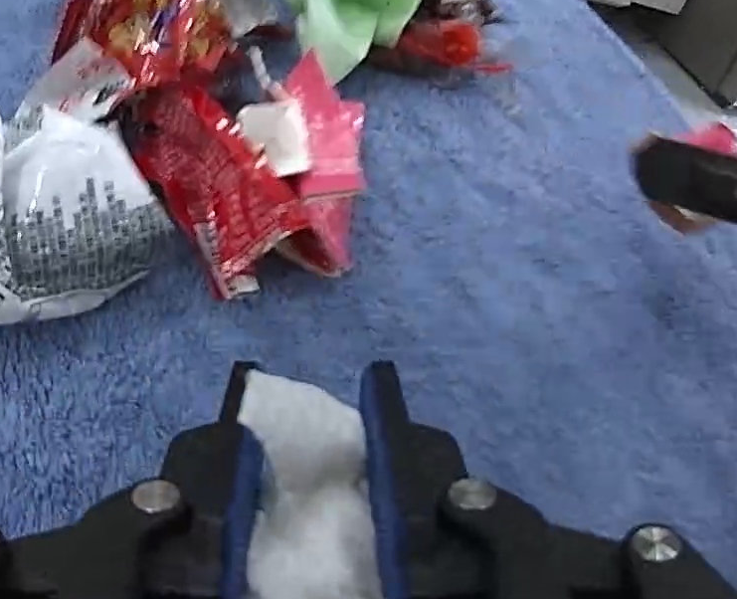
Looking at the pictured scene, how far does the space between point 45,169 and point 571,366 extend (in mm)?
166

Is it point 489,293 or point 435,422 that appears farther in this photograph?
point 489,293

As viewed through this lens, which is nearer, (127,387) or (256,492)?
(256,492)

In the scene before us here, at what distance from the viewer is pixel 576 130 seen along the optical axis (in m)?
0.28

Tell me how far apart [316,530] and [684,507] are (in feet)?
0.44

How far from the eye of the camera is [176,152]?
0.548ft

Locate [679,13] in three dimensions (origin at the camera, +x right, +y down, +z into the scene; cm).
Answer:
(105.5, -89.6, 166.8)

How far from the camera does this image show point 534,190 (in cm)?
23.9

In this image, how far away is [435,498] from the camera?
3.38 inches

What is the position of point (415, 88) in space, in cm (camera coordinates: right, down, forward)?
(2.2, -9.2, 25.7)

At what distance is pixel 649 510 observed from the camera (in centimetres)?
16.7

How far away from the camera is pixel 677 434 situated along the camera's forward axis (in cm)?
18.7

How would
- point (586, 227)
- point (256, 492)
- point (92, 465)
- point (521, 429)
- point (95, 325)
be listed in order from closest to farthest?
point (256, 492)
point (92, 465)
point (95, 325)
point (521, 429)
point (586, 227)

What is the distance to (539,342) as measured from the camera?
7.64 inches

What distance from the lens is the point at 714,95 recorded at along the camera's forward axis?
1648 millimetres

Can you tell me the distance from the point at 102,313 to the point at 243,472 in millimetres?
85

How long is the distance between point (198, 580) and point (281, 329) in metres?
0.10

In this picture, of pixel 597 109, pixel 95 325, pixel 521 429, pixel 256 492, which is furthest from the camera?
pixel 597 109

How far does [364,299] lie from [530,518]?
113 mm

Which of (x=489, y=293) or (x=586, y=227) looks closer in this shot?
(x=489, y=293)

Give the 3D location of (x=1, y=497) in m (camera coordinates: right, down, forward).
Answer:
(-0.083, 0.049, 0.119)

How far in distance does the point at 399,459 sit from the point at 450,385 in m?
0.08

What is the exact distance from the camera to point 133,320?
0.513ft
